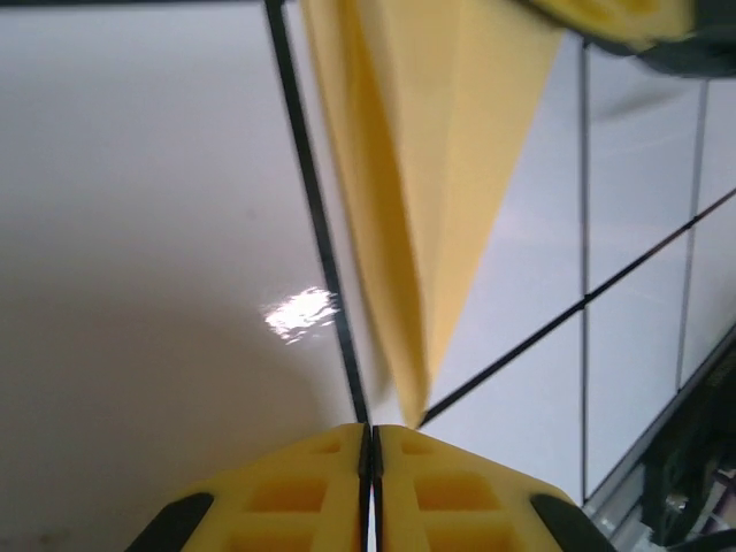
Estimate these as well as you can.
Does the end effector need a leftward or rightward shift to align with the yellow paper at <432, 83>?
Right
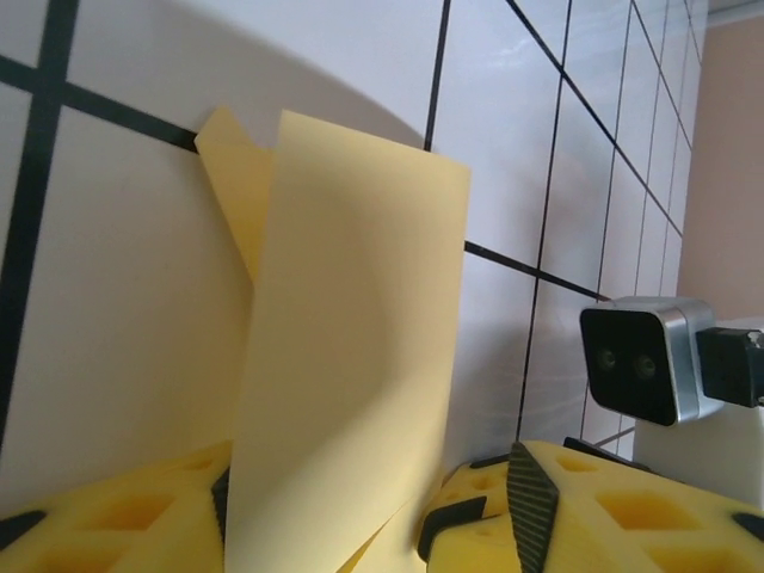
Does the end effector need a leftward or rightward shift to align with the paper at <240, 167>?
Left
